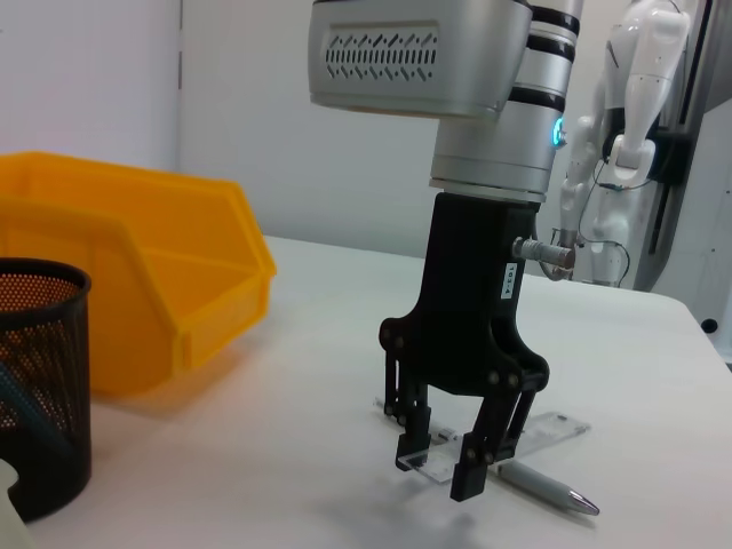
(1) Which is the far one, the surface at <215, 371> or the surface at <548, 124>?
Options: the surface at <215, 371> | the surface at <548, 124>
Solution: the surface at <215, 371>
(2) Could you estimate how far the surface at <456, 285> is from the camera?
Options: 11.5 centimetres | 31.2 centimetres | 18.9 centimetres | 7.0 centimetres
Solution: 31.2 centimetres
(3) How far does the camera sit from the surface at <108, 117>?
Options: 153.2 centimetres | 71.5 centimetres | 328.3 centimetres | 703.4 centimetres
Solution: 71.5 centimetres
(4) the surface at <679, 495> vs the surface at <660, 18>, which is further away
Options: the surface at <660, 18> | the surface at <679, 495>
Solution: the surface at <660, 18>
